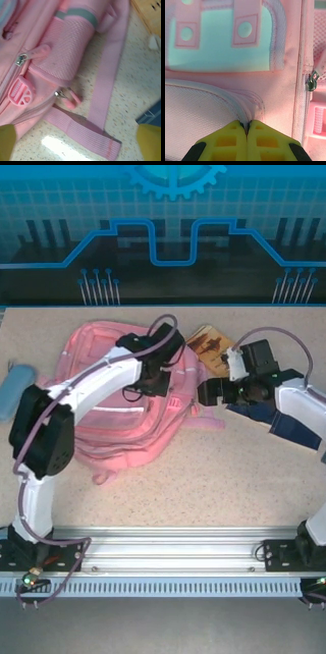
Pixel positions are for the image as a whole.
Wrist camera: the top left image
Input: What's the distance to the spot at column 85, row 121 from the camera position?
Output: About 0.185 metres from the camera.
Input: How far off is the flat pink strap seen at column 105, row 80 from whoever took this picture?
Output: Maybe 0.181 metres.
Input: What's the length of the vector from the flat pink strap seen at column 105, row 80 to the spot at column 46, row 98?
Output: Best guess: 0.083 metres.
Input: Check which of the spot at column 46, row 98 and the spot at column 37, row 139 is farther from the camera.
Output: The spot at column 37, row 139 is more distant.
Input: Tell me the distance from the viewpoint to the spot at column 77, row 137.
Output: Depth: 0.187 metres.
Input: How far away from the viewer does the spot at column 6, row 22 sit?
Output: The camera is 0.169 metres from the spot at column 6, row 22.
